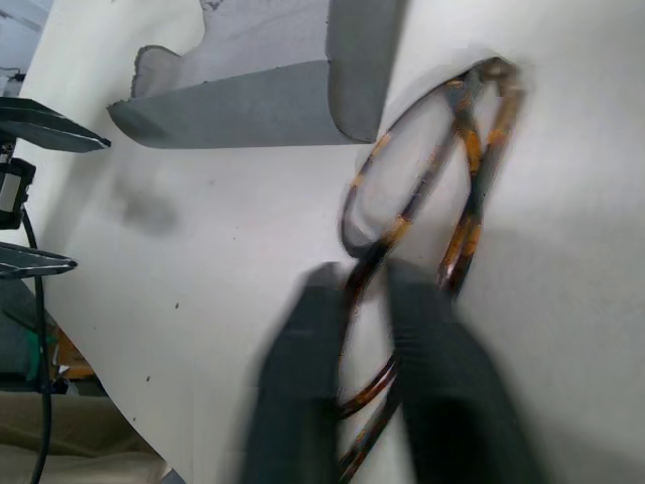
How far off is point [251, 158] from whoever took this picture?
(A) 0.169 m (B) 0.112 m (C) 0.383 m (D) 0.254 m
A
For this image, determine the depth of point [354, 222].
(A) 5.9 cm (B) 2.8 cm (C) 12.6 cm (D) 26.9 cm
C
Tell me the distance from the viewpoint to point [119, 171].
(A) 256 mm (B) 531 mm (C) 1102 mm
A
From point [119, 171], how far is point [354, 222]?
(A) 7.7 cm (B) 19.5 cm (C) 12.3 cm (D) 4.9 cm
B
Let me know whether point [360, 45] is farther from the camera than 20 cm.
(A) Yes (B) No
B
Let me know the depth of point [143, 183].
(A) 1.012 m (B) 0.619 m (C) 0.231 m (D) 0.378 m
C
